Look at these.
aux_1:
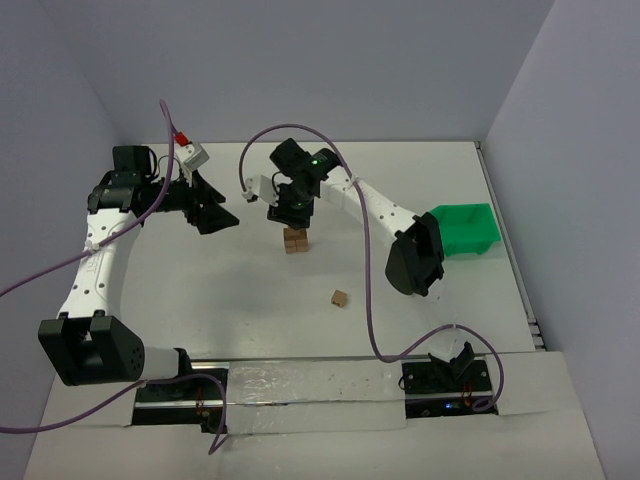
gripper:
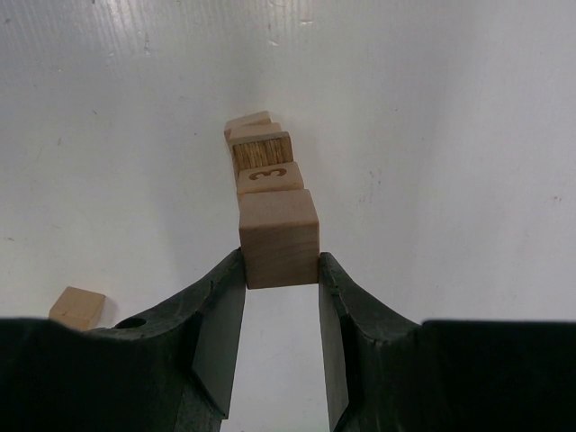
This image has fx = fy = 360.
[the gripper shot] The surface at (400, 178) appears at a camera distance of 27.8 centimeters.
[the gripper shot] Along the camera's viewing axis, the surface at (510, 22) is 23.7 centimeters out.
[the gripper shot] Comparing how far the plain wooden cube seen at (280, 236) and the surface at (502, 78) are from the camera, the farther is the surface at (502, 78).
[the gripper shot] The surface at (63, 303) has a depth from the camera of 26.9 centimeters.
